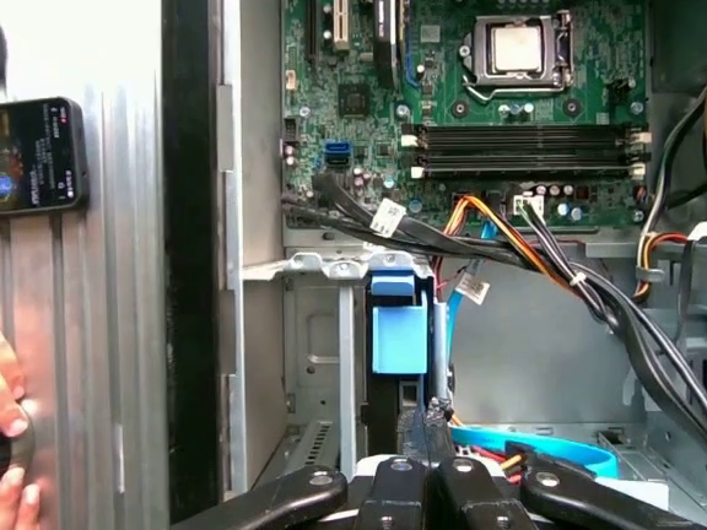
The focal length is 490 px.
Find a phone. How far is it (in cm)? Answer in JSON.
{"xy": [43, 156], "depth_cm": 33.8}
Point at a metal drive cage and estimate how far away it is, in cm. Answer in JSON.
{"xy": [347, 364], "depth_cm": 19.2}
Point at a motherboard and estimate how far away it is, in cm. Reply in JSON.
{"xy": [492, 101], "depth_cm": 32.6}
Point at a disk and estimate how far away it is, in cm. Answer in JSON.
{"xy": [399, 334], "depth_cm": 18.9}
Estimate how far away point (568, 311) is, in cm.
34.5
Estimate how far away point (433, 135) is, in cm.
31.9
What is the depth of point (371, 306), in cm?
19.0
